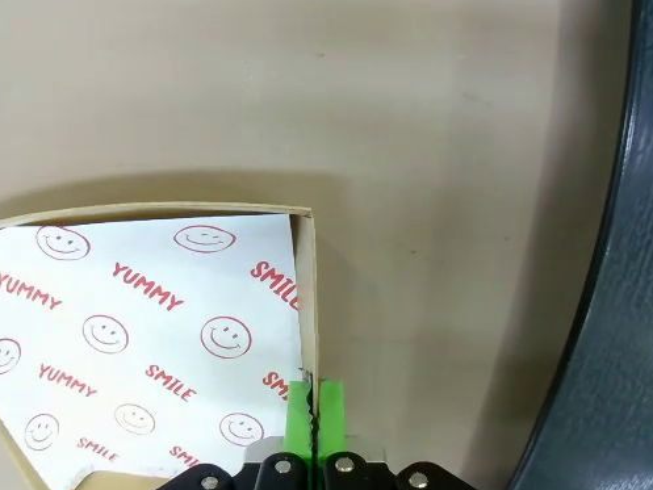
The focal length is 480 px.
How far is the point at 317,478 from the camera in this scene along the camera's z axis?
104 mm

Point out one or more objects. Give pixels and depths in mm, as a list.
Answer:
- empty box (305, 285): 132 mm

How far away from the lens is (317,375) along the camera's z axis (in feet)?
0.433

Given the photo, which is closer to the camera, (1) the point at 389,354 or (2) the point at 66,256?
(2) the point at 66,256

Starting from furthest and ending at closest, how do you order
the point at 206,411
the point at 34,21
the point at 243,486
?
1. the point at 206,411
2. the point at 34,21
3. the point at 243,486

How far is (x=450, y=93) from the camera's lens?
0.127 metres

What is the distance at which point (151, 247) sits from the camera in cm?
12.8

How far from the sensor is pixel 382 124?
0.430 feet

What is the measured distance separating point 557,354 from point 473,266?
0.052 m

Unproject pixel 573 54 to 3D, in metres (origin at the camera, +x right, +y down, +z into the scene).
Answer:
(0.073, -0.057, 0.120)

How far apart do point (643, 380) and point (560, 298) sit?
5.6 cm

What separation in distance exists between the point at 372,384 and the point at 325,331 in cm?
2.7

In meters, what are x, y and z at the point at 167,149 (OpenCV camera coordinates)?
(-0.047, -0.029, 0.135)

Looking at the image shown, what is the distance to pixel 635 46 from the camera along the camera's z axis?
11.4 cm

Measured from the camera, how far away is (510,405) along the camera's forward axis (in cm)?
16.6

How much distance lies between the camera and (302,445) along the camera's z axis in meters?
0.108

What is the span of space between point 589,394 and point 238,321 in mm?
132
